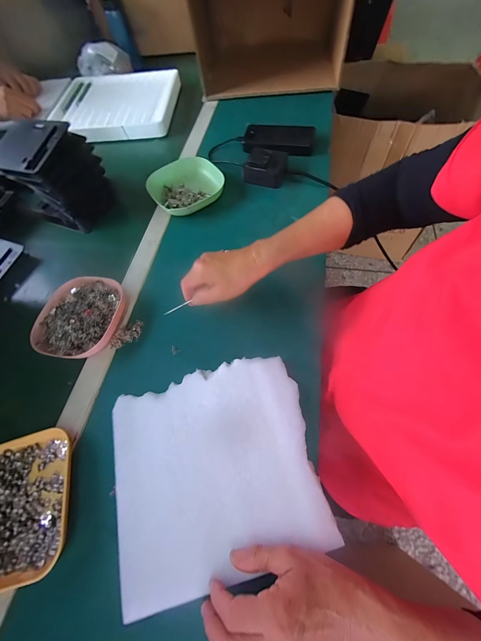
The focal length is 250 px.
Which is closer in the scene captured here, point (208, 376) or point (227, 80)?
point (208, 376)

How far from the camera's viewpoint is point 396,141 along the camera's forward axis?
0.83 m

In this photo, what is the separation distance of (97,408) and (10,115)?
82.4 centimetres

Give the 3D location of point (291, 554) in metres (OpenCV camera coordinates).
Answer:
(0.048, 0.220, 0.238)

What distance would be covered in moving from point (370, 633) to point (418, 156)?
46.7 centimetres

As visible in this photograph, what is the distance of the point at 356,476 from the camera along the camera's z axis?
339mm

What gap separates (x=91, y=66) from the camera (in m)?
0.77

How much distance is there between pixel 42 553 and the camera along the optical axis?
27.0 centimetres

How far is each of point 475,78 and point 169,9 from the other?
1123mm

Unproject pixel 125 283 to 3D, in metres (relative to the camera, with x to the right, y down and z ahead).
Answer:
(-0.195, -0.063, 0.428)

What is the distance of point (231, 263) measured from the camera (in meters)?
0.33

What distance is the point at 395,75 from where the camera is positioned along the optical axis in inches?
39.20

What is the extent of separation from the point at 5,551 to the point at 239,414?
0.950 feet

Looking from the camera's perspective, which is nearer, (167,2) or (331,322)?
(331,322)

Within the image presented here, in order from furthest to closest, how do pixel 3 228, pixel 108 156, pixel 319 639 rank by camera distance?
pixel 108 156
pixel 3 228
pixel 319 639

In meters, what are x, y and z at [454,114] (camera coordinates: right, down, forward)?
(0.915, -0.882, 1.084)

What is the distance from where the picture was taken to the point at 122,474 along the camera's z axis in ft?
0.97

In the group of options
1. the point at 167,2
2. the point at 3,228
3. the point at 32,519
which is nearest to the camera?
the point at 32,519

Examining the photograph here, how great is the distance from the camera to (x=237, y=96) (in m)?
0.68

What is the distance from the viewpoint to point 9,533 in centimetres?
28.3

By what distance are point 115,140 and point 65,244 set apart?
0.34m

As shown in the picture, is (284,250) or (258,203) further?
(258,203)

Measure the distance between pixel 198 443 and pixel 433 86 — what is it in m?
1.52
